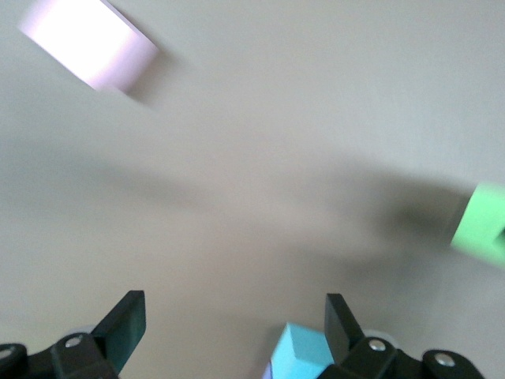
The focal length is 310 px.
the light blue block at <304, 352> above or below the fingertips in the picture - Below.
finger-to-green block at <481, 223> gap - 25.6 cm.
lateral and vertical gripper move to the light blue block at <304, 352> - Right: 6.6 cm, down: 13.5 cm.
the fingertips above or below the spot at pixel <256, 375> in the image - Above.
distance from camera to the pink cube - 24.6 cm.
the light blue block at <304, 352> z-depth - 34.6 cm.
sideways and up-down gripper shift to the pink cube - Left: 12.4 cm, up: 17.5 cm.
